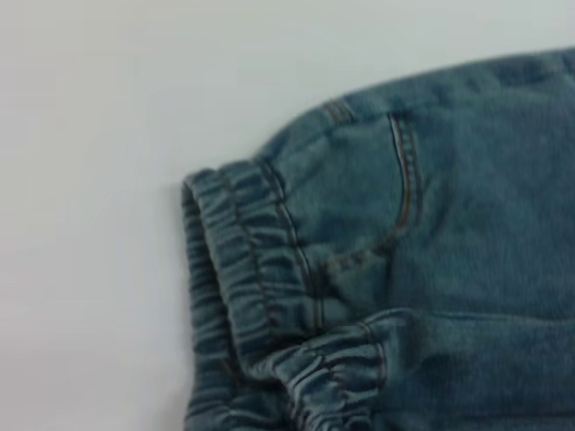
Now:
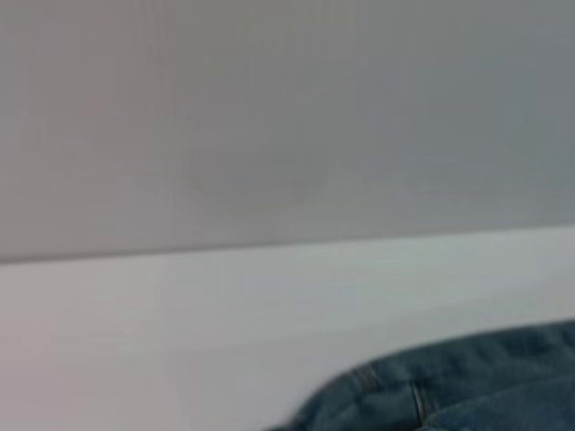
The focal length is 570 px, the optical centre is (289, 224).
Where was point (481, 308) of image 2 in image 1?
[475, 38]
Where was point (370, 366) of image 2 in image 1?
[344, 100]
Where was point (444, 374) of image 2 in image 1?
[426, 105]
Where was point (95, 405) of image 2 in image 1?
[38, 145]
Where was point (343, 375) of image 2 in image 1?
[313, 108]
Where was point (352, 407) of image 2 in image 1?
[321, 140]
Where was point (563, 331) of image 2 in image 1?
[565, 58]
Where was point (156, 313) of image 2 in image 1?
[99, 50]
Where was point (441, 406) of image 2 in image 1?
[420, 136]
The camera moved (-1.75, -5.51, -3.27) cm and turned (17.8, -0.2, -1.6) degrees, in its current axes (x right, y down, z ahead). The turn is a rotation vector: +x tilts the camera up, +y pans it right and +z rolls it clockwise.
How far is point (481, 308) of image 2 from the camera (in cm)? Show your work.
Match in image 1: (475, 38)
Lens distortion: small
Corrected for the turn = (475, 38) rotated by (-17.8, 0.2, 1.6) degrees = (471, 226)
Shift in y = 226 − 308 = -82 px
Pixels from centre = 226 − 224 = 2 px
Depth = (focal length × move down − pixels from centre × move ahead) ÷ shift = (570 × (-5.51) − 2 × (-3.27)) ÷ (-82) = (-3140.7 − (-6.54)) ÷ (-82) = -3134.16 ÷ (-82) = 38.2 cm
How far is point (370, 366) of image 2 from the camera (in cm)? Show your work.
Match in image 1: (344, 100)
Lens distortion: small
Corrected for the turn = (344, 100) rotated by (-17.8, 0.2, 1.6) degrees = (346, 281)
Shift in y = 281 − 366 = -85 px
Pixels from centre = 281 − 224 = 57 px
Depth = (focal length × move down − pixels from centre × move ahead) ÷ shift = (570 × (-5.51) − 57 × (-3.27)) ÷ (-85) = (-3140.7 − (-186.39)) ÷ (-85) = -2954.31 ÷ (-85) = 34.8 cm
